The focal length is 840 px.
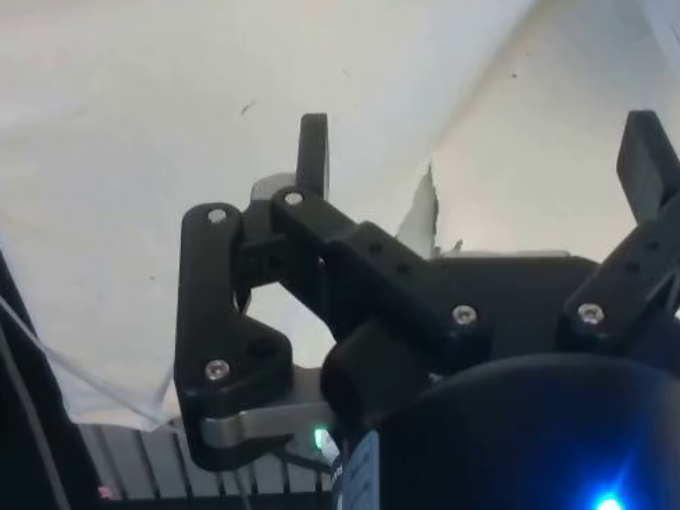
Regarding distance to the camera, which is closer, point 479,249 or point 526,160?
point 526,160

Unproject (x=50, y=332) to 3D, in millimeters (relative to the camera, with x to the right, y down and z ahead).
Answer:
(-277, 75, 825)

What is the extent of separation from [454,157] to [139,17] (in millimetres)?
256

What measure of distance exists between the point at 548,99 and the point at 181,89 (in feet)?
0.897

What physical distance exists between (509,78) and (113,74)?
11.34 inches

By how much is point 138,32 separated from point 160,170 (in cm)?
12.5

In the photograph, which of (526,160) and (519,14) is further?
(526,160)

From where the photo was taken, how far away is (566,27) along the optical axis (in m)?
0.588

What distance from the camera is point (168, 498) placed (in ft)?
3.512

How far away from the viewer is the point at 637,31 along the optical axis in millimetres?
588

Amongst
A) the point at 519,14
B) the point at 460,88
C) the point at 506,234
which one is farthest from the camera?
the point at 506,234

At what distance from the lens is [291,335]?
81.3 cm

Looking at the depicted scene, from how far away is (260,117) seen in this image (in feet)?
2.120

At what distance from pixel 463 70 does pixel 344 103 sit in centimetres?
9.4

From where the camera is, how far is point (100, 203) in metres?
0.708

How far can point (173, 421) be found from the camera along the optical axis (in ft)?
3.037

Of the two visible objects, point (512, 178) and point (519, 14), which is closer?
point (519, 14)

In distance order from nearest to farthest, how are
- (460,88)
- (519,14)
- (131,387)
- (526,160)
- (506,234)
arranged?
1. (519,14)
2. (460,88)
3. (526,160)
4. (506,234)
5. (131,387)

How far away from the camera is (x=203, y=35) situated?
59.4cm

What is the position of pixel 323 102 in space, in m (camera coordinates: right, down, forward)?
(-0.013, -0.115, 0.634)

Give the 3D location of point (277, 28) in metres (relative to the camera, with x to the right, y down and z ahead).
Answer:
(-0.044, -0.158, 0.591)

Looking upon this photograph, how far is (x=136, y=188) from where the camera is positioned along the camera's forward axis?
27.45 inches

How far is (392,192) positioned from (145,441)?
0.468 meters
